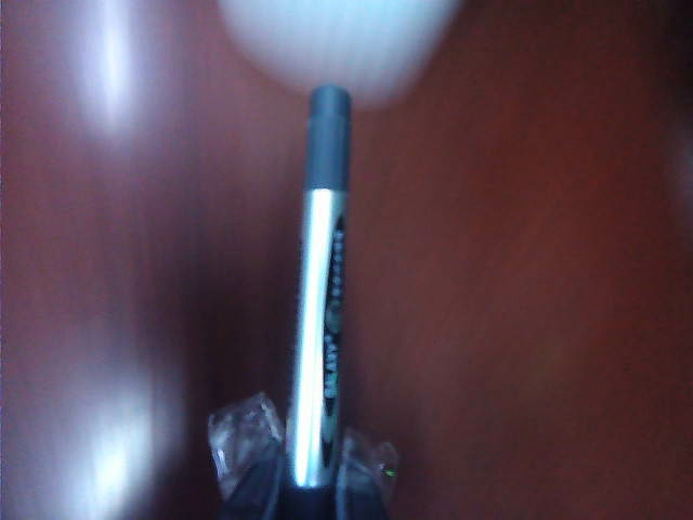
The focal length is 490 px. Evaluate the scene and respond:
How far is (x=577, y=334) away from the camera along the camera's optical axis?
17.6cm

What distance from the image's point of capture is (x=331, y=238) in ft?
0.324

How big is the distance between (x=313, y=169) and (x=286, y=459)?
0.057 meters

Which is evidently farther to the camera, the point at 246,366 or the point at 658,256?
the point at 658,256

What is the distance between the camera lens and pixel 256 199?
0.500 ft

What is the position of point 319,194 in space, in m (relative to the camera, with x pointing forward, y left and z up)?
(0.100, 0.007, 0.014)

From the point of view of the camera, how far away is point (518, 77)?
7.03 inches

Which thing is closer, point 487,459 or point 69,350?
point 69,350

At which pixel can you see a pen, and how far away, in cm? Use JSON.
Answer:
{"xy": [322, 326], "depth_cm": 9.5}

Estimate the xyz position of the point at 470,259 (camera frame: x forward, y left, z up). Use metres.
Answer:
(0.169, -0.039, 0.001)

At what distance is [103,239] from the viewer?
141 millimetres

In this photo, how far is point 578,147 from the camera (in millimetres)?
183

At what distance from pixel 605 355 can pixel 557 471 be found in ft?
0.146

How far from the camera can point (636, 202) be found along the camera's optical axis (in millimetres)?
188

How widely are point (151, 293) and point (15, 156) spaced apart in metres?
0.052

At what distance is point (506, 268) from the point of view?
172 millimetres

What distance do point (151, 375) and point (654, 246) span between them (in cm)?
18.3

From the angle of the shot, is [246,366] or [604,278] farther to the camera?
[604,278]
